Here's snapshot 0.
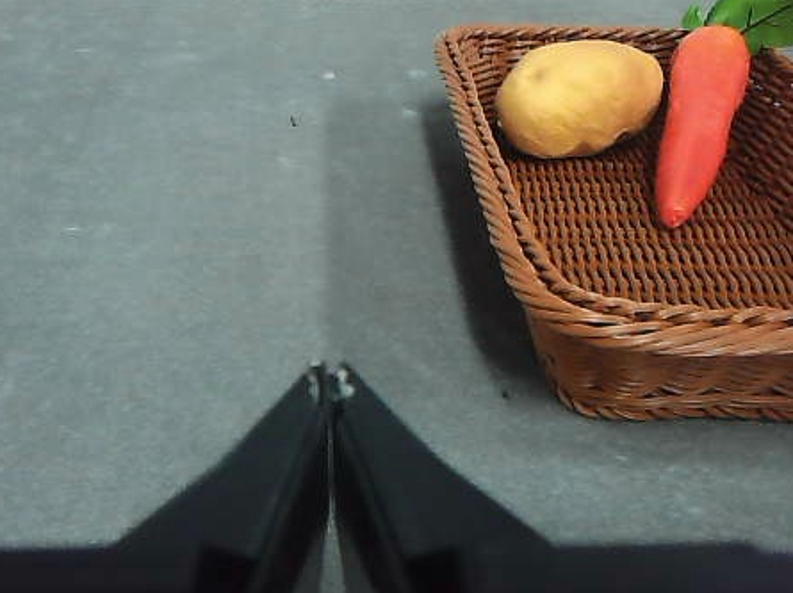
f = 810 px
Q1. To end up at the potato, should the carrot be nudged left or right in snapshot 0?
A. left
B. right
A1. A

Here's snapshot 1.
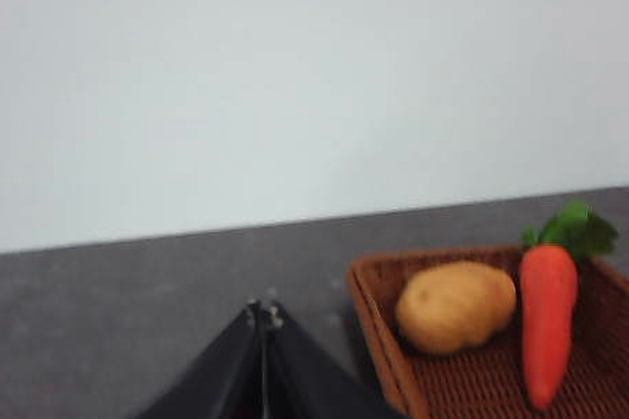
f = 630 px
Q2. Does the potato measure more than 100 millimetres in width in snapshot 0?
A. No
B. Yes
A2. A

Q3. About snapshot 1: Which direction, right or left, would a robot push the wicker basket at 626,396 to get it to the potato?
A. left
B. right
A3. A

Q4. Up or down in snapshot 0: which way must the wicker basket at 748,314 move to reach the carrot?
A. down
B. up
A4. B

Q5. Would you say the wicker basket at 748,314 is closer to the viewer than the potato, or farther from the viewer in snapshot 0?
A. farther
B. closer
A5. B

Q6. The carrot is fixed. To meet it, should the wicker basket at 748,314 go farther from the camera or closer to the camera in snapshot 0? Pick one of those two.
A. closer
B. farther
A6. B

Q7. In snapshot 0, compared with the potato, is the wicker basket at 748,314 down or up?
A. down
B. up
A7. A

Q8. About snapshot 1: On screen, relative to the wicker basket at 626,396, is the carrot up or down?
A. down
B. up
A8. B

